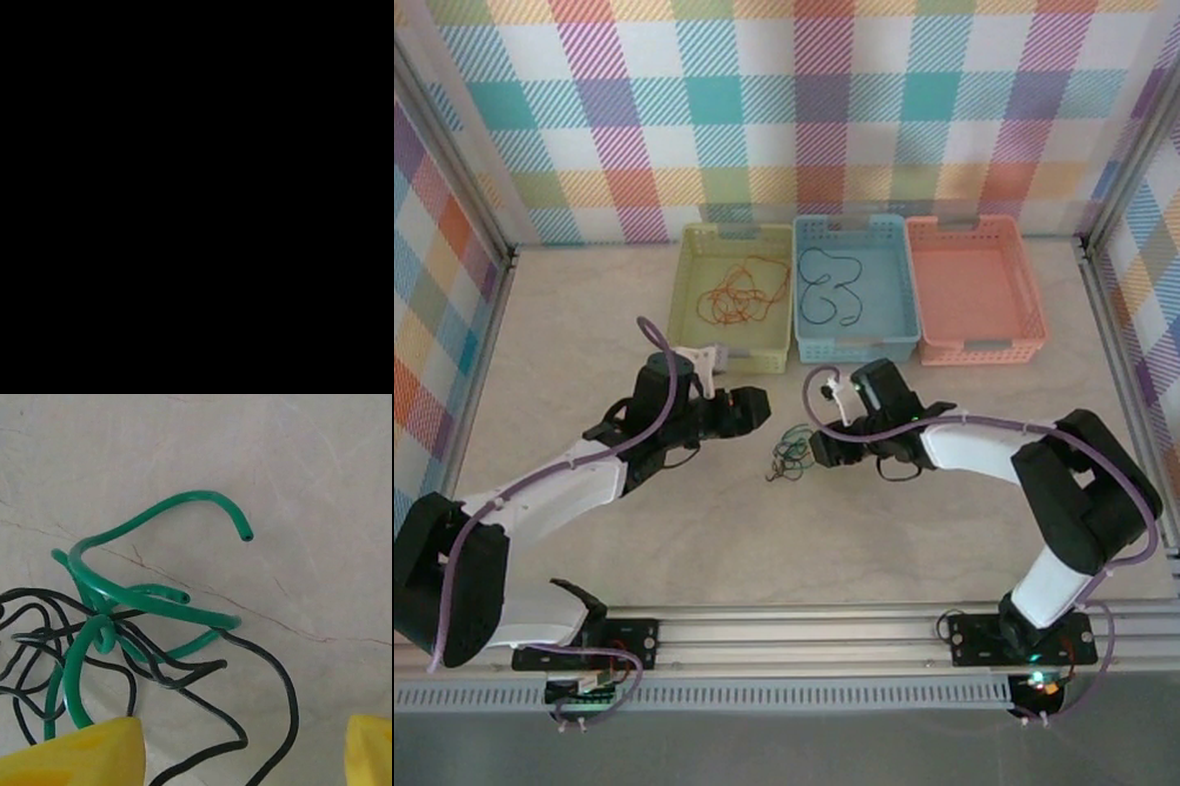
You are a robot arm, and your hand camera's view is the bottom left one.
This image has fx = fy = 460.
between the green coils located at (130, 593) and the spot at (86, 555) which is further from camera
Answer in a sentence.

Comparing the green coils located at (130, 593) with the spot at (86, 555), the object at greater depth is the spot at (86, 555).

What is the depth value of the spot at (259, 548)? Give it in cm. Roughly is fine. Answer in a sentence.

The estimated depth of the spot at (259, 548) from the camera is 13 centimeters.

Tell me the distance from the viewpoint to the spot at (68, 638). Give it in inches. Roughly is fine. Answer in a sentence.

The spot at (68, 638) has a depth from the camera of 6 inches.

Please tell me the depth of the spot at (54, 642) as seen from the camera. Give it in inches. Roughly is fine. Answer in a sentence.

Looking through the camera, the spot at (54, 642) is about 6 inches away.

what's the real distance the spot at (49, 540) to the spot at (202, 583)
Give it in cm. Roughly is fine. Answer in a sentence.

In the real scene, the spot at (49, 540) and the spot at (202, 583) are separated by 6 centimeters, point to point.

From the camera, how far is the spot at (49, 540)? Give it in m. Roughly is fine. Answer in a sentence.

From the viewpoint of this photo, the spot at (49, 540) is 0.16 meters away.

